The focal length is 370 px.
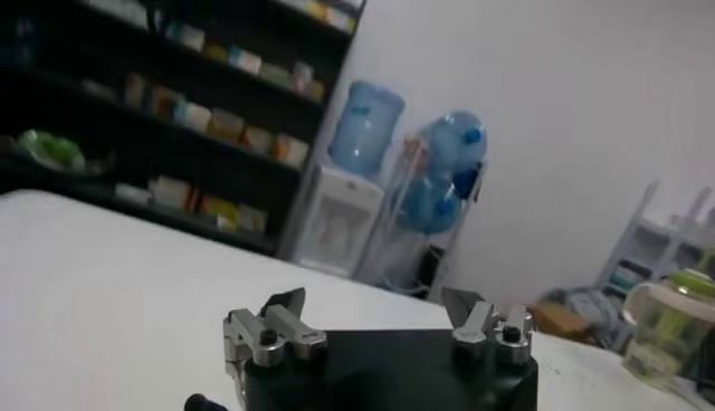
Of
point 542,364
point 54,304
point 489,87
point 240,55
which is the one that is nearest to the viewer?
point 54,304

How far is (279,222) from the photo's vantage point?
1.859 meters

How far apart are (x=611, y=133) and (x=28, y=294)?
268.3 cm

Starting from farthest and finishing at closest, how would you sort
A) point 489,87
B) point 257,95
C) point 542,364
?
point 489,87, point 257,95, point 542,364

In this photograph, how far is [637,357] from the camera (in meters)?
0.739

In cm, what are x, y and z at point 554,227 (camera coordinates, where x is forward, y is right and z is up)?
(229.5, 121.8, -11.5)

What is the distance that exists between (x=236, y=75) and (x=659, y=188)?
8.779 feet

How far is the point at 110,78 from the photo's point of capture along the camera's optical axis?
165.8 centimetres

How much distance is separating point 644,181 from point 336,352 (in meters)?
2.864

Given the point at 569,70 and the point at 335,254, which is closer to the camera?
the point at 335,254

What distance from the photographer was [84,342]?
0.297 metres

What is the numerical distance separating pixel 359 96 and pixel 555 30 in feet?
4.092

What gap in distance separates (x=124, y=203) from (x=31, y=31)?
72.5 cm

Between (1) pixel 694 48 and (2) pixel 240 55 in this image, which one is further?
(1) pixel 694 48

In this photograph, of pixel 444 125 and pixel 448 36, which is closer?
pixel 444 125

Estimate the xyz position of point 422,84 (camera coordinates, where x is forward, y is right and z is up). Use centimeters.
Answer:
(194.2, 32.8, 66.0)

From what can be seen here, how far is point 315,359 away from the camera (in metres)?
0.155

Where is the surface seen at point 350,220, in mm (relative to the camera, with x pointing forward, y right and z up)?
(1650, -48, -52)

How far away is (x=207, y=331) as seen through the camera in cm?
37.1

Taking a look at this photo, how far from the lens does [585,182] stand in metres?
2.264

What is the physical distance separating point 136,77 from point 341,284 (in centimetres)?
156.7

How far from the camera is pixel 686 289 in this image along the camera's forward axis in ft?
2.293

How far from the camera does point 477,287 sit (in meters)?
2.287
